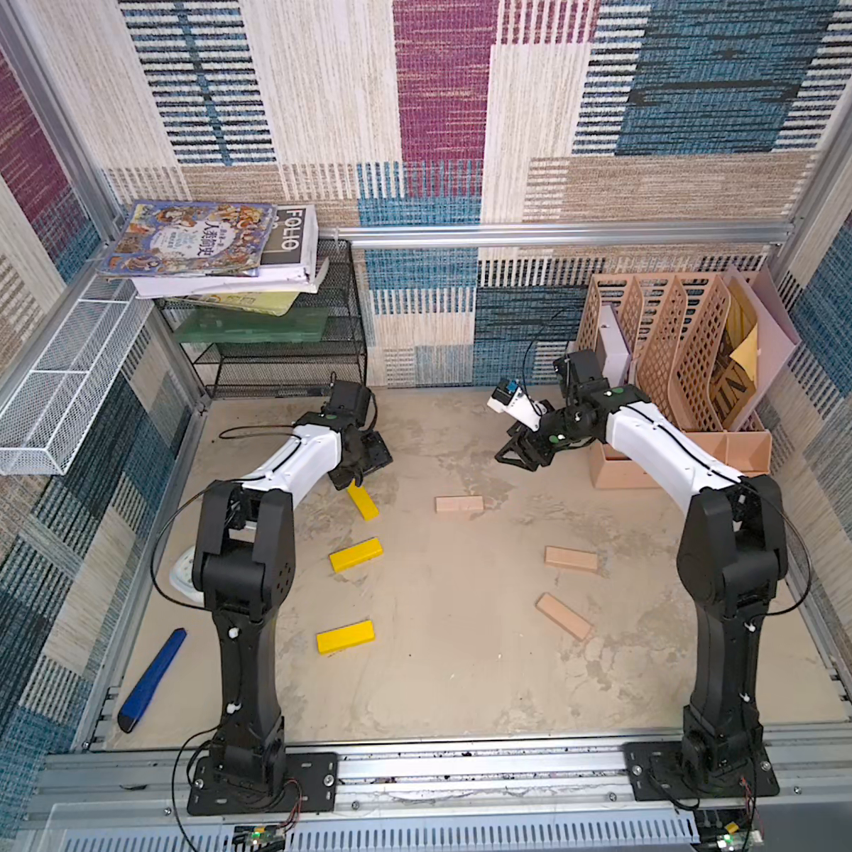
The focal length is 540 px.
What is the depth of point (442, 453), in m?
1.121
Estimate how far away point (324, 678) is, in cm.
85.0
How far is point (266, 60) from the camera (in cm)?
75.0
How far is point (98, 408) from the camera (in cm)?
74.0
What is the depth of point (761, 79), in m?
0.789
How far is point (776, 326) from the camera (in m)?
0.892
